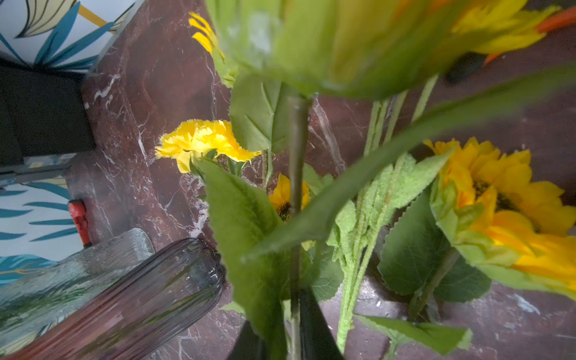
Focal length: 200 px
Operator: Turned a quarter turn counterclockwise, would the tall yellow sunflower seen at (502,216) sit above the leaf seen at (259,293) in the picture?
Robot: Yes.
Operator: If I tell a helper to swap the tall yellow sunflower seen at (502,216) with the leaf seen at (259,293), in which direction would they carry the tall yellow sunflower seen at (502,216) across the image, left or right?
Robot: Left.
